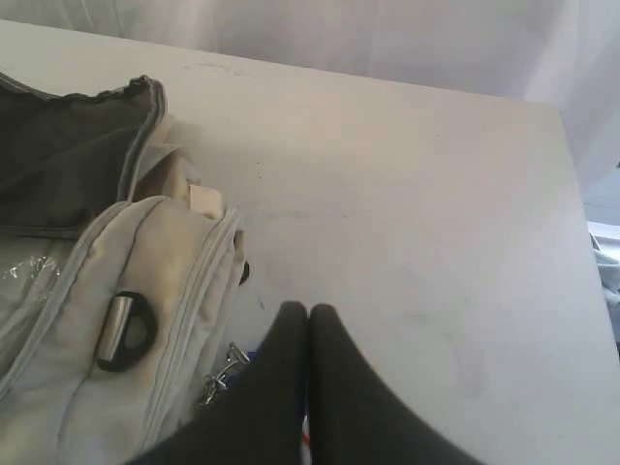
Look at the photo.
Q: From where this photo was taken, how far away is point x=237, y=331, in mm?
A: 441
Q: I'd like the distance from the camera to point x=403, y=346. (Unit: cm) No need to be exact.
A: 44
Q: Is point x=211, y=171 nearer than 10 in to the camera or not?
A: no
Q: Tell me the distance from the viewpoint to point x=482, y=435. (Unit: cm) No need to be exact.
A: 40
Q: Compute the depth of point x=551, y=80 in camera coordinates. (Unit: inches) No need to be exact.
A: 28
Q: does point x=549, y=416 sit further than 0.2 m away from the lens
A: yes
